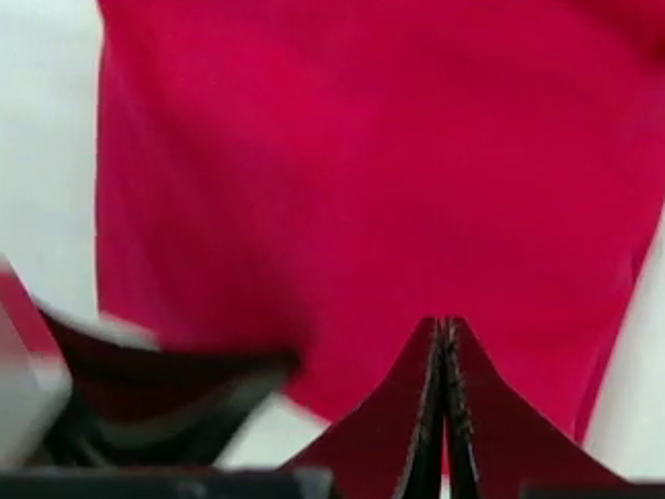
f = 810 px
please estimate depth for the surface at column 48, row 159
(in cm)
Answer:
39.1
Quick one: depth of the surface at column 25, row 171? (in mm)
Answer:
402
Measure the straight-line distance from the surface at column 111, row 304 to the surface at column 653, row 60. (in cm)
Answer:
27.2
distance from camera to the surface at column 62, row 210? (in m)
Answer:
0.402
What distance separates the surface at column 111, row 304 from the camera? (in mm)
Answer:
398
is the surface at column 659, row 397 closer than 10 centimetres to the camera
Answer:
No
